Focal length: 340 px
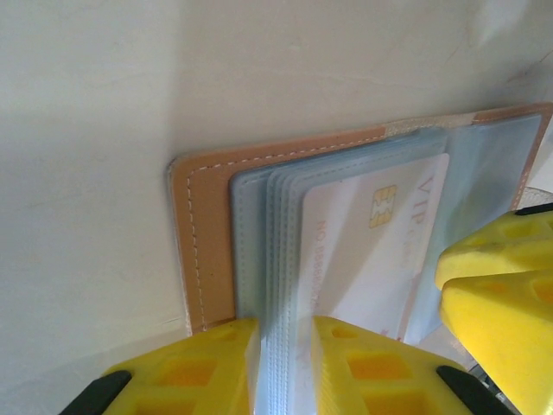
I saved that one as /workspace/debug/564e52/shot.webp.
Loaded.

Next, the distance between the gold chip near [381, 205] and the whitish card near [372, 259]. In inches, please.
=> 0.7 inches
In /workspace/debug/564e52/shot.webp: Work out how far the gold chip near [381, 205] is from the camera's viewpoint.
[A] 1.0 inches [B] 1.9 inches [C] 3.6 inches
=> [C] 3.6 inches
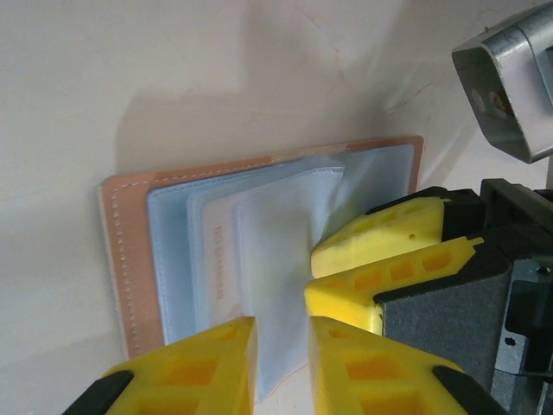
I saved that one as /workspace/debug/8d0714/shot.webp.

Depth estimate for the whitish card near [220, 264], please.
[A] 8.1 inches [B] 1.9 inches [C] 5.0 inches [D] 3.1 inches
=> [C] 5.0 inches
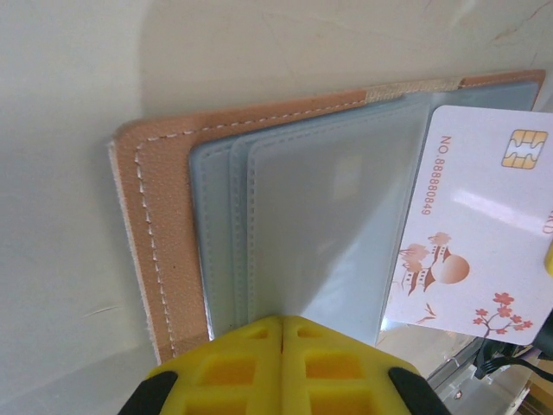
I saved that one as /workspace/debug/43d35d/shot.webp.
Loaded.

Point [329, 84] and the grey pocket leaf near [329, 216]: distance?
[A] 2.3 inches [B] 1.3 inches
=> [B] 1.3 inches
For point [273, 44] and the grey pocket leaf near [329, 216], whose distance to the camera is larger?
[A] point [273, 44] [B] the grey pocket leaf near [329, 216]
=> [B] the grey pocket leaf near [329, 216]
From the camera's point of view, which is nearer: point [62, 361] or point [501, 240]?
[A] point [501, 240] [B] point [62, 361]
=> [B] point [62, 361]
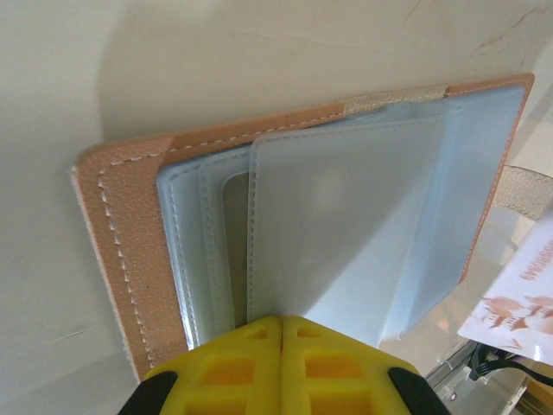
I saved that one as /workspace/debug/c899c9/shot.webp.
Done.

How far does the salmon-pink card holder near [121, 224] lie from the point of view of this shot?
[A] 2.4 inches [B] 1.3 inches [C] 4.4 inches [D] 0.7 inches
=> [A] 2.4 inches
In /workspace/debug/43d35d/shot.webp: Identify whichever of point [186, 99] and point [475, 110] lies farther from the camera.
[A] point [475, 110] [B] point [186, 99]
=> [A] point [475, 110]
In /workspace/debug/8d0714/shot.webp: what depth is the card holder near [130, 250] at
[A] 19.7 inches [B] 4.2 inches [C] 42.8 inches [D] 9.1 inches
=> [B] 4.2 inches
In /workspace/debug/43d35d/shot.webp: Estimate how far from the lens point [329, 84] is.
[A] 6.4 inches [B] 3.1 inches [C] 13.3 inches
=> [B] 3.1 inches
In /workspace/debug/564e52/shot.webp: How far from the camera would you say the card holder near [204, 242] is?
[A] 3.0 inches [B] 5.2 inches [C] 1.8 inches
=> [A] 3.0 inches
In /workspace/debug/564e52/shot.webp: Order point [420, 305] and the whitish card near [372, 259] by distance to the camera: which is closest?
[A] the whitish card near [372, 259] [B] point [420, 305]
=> [A] the whitish card near [372, 259]
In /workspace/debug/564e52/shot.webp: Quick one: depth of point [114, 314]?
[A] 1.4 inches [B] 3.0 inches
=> [B] 3.0 inches
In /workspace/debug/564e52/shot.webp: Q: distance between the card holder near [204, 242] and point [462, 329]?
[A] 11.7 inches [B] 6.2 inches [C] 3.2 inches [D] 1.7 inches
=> [C] 3.2 inches
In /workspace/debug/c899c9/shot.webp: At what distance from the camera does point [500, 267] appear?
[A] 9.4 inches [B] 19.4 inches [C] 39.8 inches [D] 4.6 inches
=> [A] 9.4 inches
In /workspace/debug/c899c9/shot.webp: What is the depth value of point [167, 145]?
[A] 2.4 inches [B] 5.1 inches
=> [A] 2.4 inches
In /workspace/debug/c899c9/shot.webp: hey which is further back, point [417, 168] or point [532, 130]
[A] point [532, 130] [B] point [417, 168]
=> [A] point [532, 130]
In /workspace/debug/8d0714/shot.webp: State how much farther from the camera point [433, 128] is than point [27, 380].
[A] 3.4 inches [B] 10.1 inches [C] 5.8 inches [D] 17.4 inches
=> [A] 3.4 inches
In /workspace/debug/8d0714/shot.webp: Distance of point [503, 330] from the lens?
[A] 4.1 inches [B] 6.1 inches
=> [A] 4.1 inches
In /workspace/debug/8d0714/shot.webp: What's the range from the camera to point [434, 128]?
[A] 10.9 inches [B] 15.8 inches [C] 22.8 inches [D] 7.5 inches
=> [D] 7.5 inches
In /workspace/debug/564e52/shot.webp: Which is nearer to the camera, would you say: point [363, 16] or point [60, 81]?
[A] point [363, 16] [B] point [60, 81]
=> [B] point [60, 81]
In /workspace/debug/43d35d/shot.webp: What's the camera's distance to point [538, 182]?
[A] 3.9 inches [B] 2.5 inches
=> [A] 3.9 inches
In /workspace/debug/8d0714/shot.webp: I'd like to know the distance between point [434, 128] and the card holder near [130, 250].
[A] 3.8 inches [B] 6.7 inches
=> [B] 6.7 inches
